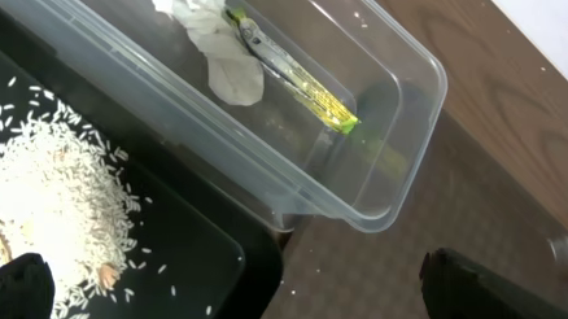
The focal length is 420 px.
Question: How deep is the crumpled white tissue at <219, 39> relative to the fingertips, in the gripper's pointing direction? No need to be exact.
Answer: 22 cm.

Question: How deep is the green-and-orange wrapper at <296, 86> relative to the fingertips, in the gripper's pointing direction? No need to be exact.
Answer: 22 cm.

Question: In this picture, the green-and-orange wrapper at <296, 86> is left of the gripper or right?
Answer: Right.

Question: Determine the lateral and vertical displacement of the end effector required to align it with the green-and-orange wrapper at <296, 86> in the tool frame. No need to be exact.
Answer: Right by 5 cm and down by 4 cm.

